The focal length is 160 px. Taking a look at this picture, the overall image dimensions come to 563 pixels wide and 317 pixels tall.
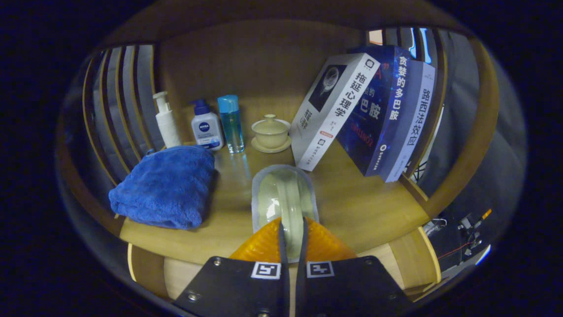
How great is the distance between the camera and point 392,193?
0.730ft

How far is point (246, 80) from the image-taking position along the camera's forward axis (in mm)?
322

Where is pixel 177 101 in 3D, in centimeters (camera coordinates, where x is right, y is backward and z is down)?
(-27.3, -32.7, -16.5)

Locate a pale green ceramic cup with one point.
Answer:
(278,196)

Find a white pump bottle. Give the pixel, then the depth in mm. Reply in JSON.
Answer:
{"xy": [166, 120], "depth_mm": 277}

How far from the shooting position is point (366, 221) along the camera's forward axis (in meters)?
0.19

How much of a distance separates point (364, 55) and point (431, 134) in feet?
0.56

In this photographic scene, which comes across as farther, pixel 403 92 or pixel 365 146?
pixel 365 146

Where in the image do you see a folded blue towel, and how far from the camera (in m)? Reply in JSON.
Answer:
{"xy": [166, 187], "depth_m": 0.176}

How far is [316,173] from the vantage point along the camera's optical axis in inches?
11.12

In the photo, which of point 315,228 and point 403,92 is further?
point 403,92

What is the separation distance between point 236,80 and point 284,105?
13.5 centimetres

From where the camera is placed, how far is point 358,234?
170 millimetres

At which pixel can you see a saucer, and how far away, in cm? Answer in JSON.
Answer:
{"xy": [267, 150], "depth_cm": 32.6}

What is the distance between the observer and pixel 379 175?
26.3 centimetres

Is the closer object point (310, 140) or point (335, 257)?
point (335, 257)

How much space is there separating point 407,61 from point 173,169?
15.36 inches

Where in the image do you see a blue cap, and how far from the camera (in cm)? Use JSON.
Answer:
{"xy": [201, 107], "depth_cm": 29.3}

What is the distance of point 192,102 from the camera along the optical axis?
1.111 feet

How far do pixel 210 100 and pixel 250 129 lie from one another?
136 mm

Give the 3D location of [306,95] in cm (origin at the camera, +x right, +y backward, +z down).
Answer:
(5.6, -34.9, -16.8)

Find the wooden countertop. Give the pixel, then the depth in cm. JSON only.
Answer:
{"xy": [365, 206], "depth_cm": 20.8}

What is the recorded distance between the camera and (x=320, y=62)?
305mm
